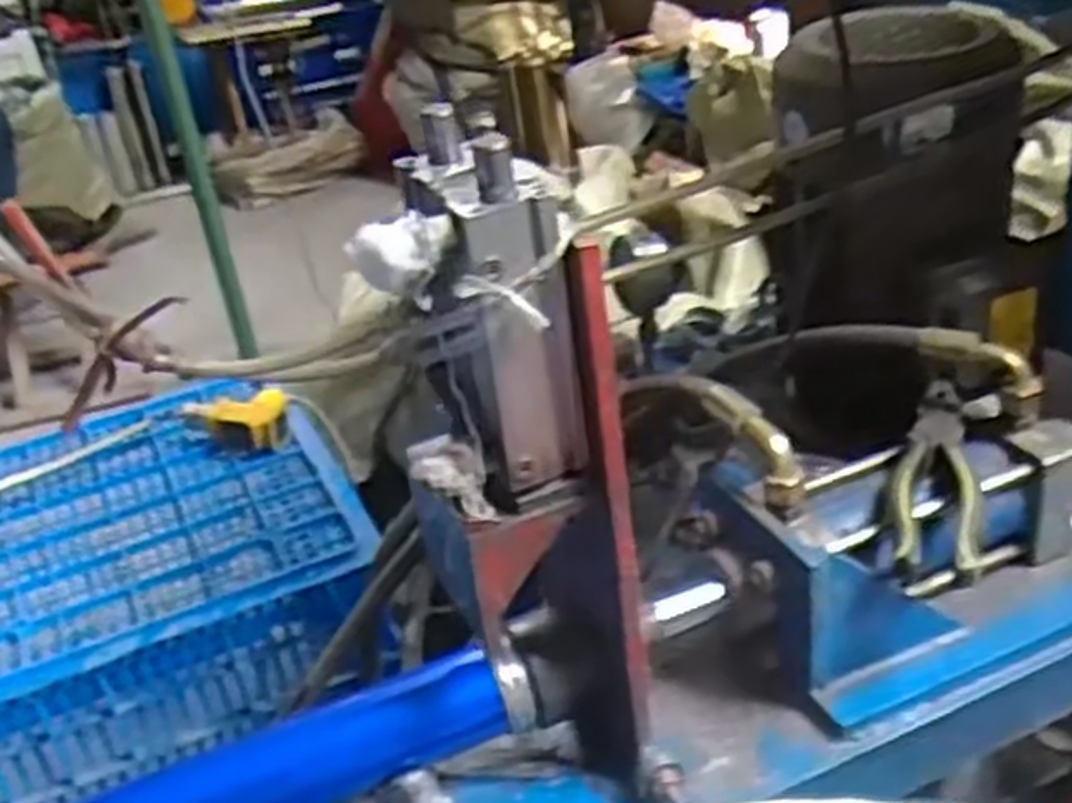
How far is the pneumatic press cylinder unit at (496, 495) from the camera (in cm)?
57.7
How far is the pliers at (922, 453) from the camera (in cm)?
70.7
